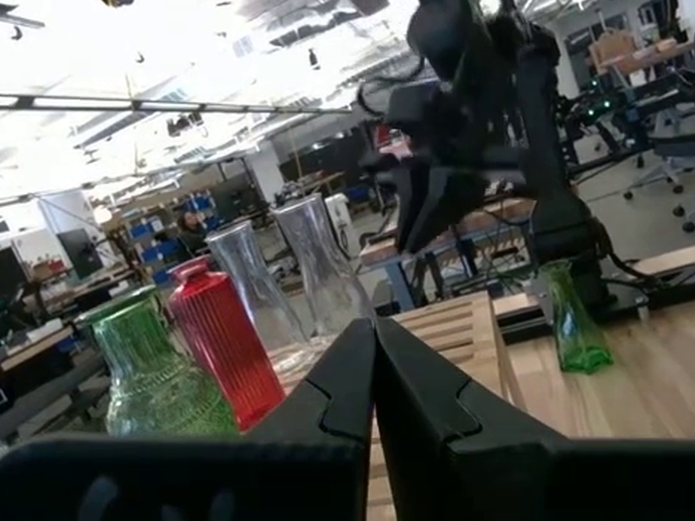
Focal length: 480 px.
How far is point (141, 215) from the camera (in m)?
5.18
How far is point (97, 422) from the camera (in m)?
3.67
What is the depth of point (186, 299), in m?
0.36
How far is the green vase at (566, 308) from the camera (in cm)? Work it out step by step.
True span ≈ 13.6 cm
Edge pixels: (550, 263), (589, 372)
Span in pixels = √((589 − 550)² + (372 − 263)²) = 116 px
Distance from the camera = focal length × true span ÷ span in pixels = 480 × 13.6 ÷ 116 = 56.3 cm
